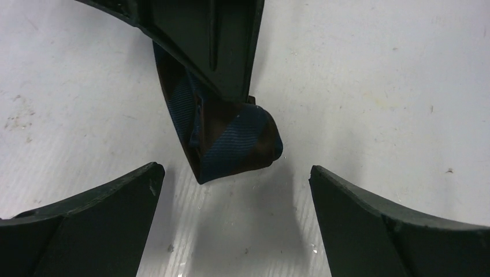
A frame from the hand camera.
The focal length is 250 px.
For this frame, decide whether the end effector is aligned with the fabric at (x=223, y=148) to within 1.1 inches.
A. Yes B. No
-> A
